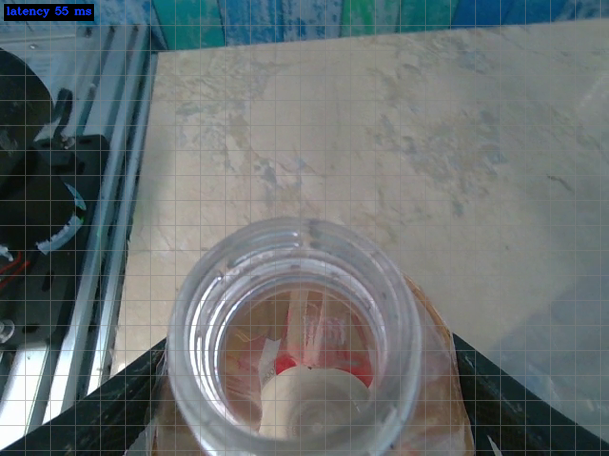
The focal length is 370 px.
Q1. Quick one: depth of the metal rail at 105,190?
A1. 32.5 cm

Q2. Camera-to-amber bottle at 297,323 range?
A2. 9.9 cm

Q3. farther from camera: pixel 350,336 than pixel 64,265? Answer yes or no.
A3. no

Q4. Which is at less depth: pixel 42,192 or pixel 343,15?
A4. pixel 42,192

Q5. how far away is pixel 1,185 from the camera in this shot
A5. 21.7 cm

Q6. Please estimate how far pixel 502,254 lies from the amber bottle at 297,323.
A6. 24.3 cm

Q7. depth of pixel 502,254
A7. 28.6 cm

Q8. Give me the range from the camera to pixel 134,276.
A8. 27.8 cm

